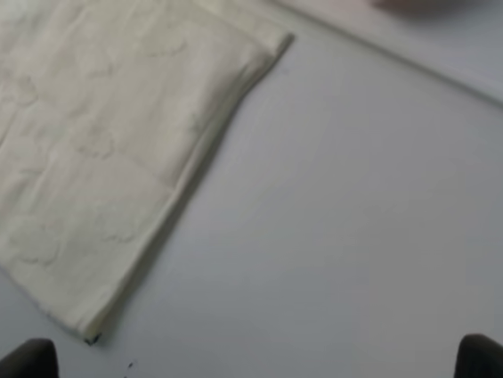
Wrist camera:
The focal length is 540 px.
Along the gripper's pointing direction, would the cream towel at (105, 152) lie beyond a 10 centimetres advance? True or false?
true
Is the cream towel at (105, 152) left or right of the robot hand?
left
